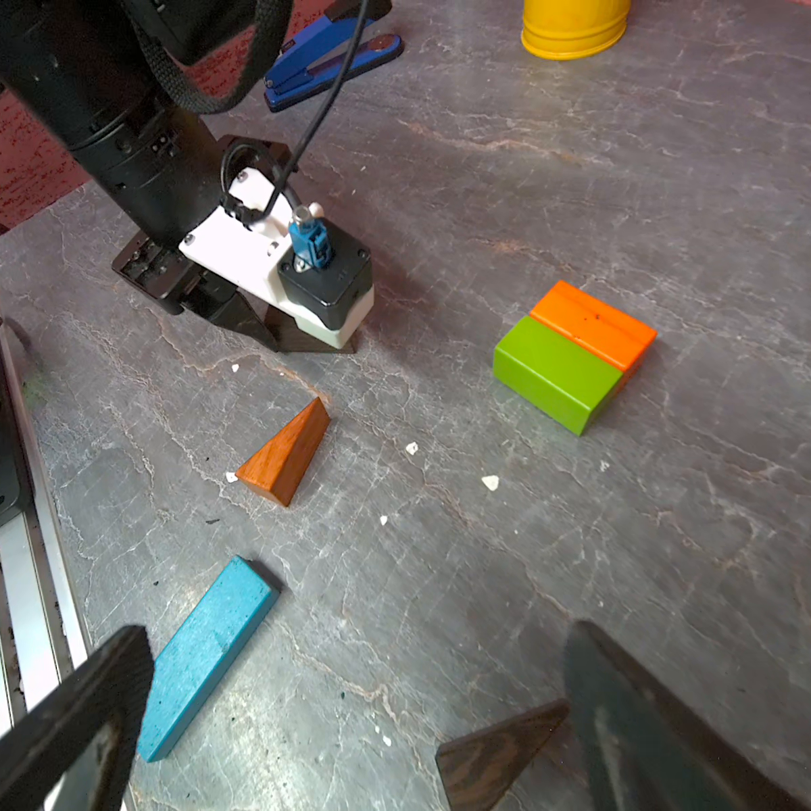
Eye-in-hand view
Operator: Say how far the tool tip is from the green block at column 557, row 376.
Robot: Around 19.6 centimeters to the green block at column 557, row 376.
Operator: If I wanted my jaws lined up with the orange block at column 584, row 319, how far would I slide sideways?
Robot: 13.0 centimeters right to line up with the orange block at column 584, row 319.
Operator: The orange block at column 584, row 319: how far in front of the fingers, along the direction the hand points?
Robot: 18.5 centimeters more.
Operator: vertical offset, wrist-cam image, gripper line to the orange block at column 584, row 319
Robot: A correction of 1.0 centimeters up.
